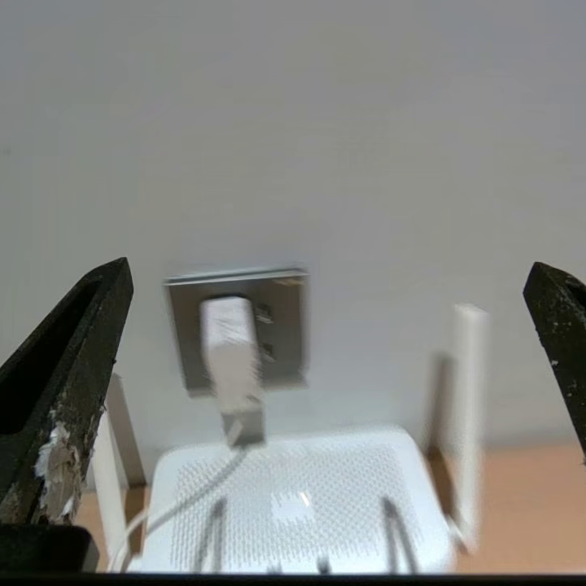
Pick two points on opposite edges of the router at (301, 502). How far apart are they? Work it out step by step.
Actual size ≈ 22.1 cm
Opposite edges: (152, 508), (437, 497)
Size in the image = √((437 - 152)² + (508 - 497)²) = 285 px
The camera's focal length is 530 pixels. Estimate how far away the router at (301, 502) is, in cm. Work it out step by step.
Depth = focal length · actual size / size in the image = 530 · 22.1 / 285 = 41.1 cm
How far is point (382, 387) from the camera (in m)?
0.434
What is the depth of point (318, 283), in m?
0.379
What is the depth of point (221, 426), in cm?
43.4
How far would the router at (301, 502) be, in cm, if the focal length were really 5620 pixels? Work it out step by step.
Depth = focal length · actual size / size in the image = 5620 · 22.1 / 285 = 435.8 cm
